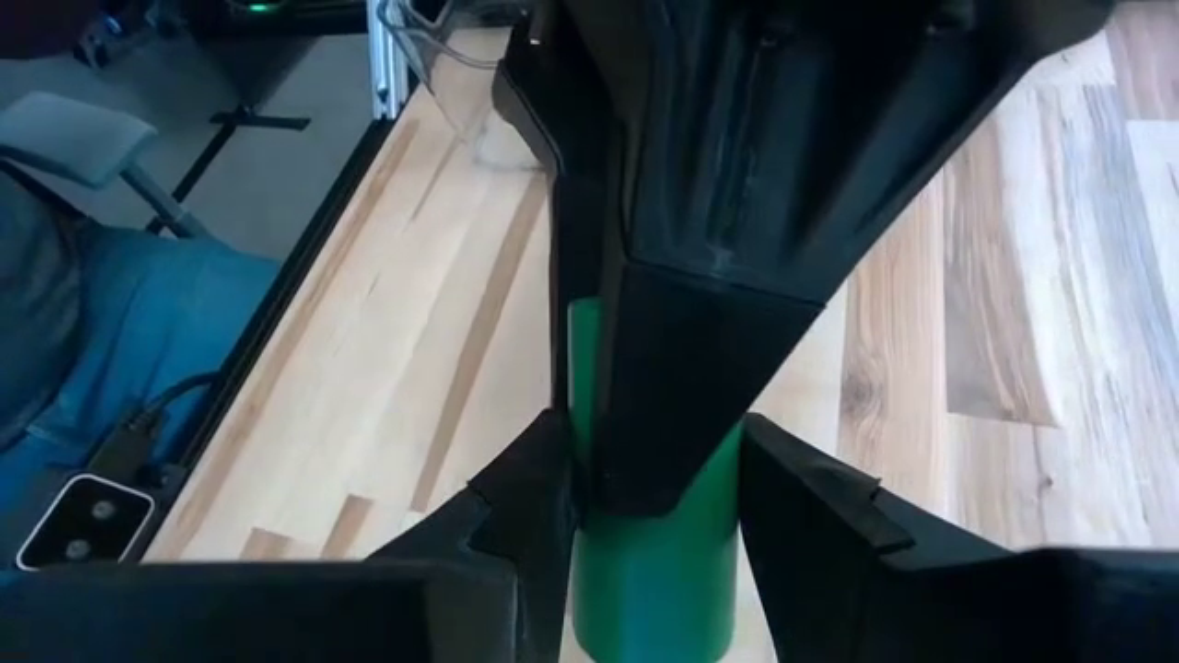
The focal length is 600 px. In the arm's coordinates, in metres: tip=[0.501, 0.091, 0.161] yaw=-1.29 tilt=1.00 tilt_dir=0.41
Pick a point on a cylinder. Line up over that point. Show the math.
Cylinder: pixel (656, 581)
Going straight down, the gripper lands at: (661, 438)
Gap right in the picture ≈ -0.002 m
Gap up in the picture ≈ -0.024 m
Picture right, in the arm's axes = (cos(yaw), sin(yaw)) = (cos(-1.29), sin(-1.29)) = (0.277, -0.961)
Picture up, in the arm's axes = (-sin(yaw), cos(yaw)) = (0.961, 0.277)
Move = gap right × picture right + gap up × picture up = -0.002 × (0.277, -0.961) + (-0.024) × (0.961, 0.277) = (-0.024, -0.005) m
New position = tip + move = (0.501, 0.091) + (-0.024, -0.005) = (0.477, 0.086) m
Distance to move = √((-0.024)² + (-0.005)²) = 0.025 m
Lined up already (within 0.02 m)? 0.025 ≥ 0.02, so no
